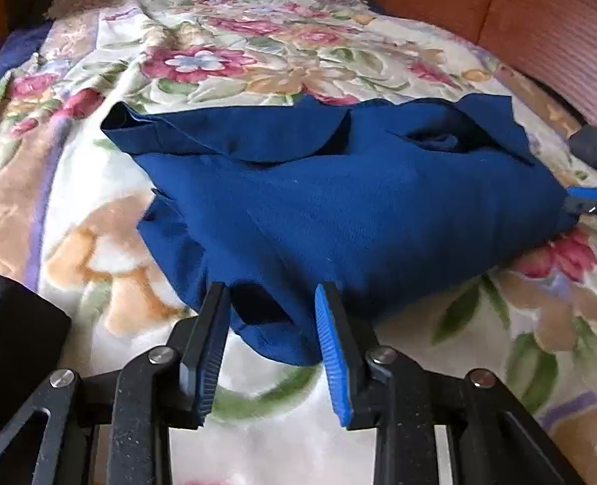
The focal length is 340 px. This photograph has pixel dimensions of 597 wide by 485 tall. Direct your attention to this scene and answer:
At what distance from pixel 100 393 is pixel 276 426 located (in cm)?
13.6

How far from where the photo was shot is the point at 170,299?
212 mm

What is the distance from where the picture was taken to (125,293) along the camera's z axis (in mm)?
207

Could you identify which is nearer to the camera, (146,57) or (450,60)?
(146,57)

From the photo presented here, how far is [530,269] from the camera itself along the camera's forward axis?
0.298 m

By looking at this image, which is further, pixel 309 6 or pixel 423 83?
pixel 309 6

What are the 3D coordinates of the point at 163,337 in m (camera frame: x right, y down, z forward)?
(-0.083, 0.062, 0.194)

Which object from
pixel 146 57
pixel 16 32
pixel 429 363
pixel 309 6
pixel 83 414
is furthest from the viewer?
pixel 309 6

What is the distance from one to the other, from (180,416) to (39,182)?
12.33 inches

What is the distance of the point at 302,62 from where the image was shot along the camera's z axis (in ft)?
1.863

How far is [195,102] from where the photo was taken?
1.284 feet

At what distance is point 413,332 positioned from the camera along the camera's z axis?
23.4cm

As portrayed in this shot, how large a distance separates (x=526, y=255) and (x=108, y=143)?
47.6 centimetres

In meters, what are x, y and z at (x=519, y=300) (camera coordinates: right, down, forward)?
(0.214, 0.061, 0.270)

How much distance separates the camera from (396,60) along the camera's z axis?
668 mm

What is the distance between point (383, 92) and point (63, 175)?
49.9cm

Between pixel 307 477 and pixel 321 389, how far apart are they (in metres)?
0.058

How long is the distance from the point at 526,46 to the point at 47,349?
4.347 feet

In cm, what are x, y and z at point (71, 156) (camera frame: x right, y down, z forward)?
(-23.9, -8.7, 28.8)

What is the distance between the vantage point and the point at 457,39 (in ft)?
2.604

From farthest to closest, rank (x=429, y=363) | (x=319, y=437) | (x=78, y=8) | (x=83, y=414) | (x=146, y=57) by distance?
(x=78, y=8) → (x=146, y=57) → (x=429, y=363) → (x=319, y=437) → (x=83, y=414)

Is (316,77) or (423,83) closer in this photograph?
(316,77)

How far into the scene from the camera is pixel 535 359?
8.62 inches
